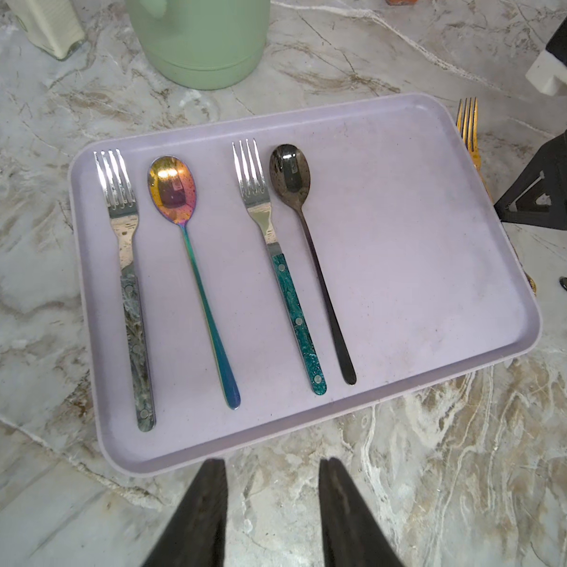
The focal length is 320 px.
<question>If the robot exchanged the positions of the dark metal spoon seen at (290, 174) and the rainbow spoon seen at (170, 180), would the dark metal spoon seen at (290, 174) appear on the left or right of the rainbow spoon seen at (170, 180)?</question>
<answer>Left.</answer>
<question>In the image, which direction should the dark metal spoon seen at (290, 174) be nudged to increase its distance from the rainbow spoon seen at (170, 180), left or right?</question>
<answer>Right.</answer>
